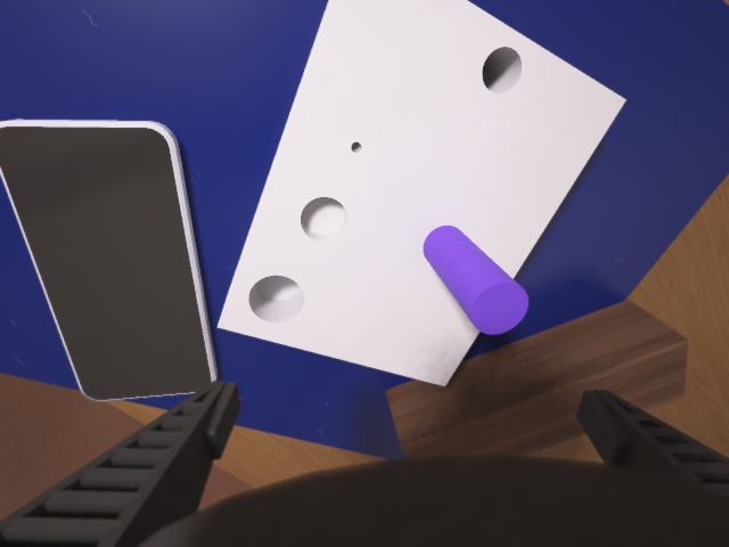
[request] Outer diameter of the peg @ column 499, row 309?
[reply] approximately 0.02 m
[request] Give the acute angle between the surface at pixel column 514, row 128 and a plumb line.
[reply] approximately 90 degrees
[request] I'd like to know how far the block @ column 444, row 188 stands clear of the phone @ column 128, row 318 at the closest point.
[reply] approximately 0.01 m
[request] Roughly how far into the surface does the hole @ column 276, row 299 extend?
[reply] approximately 0.02 m
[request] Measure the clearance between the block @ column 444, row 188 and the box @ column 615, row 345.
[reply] approximately 0.02 m
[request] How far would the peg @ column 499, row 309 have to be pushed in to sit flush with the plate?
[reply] approximately 0.05 m
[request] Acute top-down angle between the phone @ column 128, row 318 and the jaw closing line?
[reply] approximately 89 degrees
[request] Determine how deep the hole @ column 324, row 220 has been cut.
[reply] approximately 0.01 m
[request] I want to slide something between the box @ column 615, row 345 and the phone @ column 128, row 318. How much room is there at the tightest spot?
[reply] approximately 0.10 m
